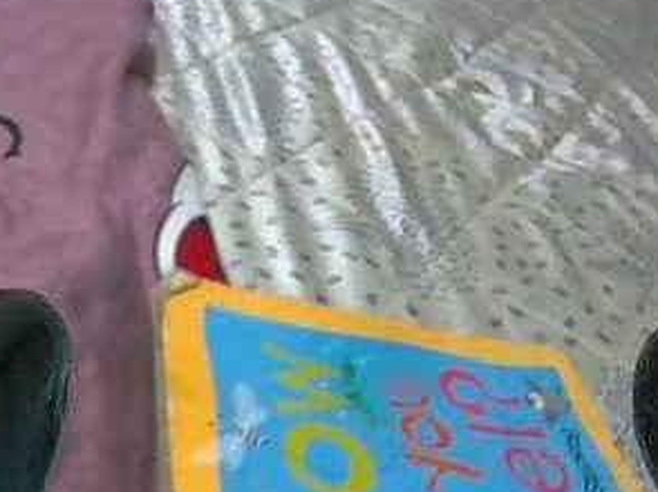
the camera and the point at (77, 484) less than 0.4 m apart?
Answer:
Yes
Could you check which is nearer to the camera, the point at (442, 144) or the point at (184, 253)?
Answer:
point at (184, 253)
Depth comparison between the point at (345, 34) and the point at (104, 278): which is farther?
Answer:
point at (345, 34)
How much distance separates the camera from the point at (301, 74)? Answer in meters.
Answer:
0.552
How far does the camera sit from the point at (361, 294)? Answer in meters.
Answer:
0.396
